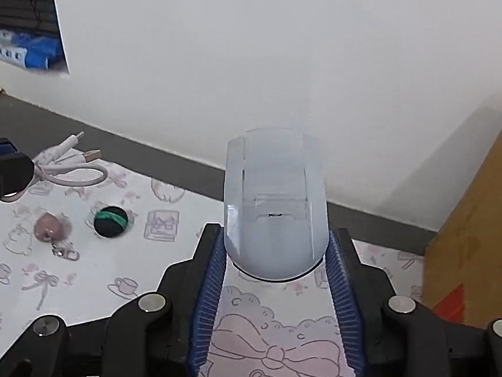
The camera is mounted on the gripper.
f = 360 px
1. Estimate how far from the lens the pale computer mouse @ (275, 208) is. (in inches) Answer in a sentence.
Looking through the camera, the pale computer mouse @ (275, 208) is about 4.9 in away.
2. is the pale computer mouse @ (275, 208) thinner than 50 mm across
yes
